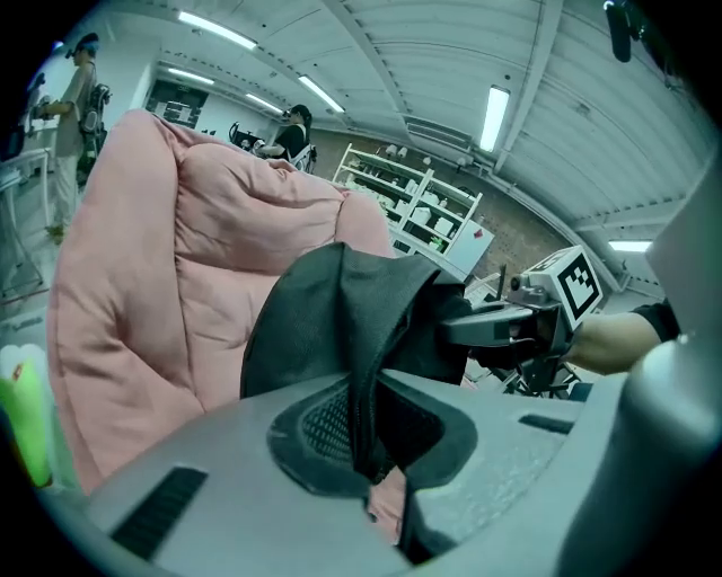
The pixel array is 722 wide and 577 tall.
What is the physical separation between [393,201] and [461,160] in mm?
1576

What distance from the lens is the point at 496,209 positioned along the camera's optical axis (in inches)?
107.08

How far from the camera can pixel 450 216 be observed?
2.801 m

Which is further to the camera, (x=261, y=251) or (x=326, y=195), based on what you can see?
(x=326, y=195)

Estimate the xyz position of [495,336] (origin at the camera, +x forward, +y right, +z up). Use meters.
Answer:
(0.147, 0.136, -0.050)

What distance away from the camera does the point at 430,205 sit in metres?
2.927

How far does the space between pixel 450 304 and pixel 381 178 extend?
3.882m

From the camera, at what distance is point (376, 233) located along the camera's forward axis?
473mm

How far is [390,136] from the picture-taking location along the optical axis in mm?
3111

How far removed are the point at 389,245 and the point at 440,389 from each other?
1.518 feet

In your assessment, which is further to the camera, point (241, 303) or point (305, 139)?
point (305, 139)

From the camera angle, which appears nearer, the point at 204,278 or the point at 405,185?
the point at 204,278

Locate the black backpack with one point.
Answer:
[337,328]

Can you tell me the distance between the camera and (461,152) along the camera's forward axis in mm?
2378

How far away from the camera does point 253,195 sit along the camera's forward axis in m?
0.250

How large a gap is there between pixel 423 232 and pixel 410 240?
206.3cm

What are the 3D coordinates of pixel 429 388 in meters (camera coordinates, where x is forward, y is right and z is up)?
(0.075, 0.033, -0.050)

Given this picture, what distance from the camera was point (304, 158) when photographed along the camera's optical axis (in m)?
1.504
